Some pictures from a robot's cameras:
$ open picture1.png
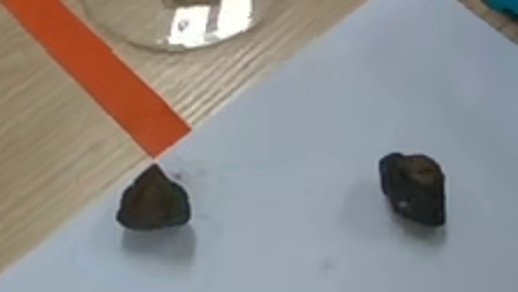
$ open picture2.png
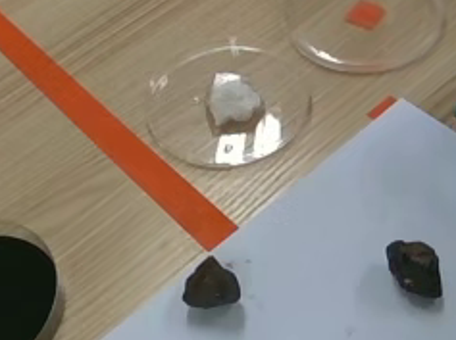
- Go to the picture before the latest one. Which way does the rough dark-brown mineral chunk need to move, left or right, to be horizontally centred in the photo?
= left
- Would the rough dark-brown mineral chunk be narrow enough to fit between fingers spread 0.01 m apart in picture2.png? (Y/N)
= N
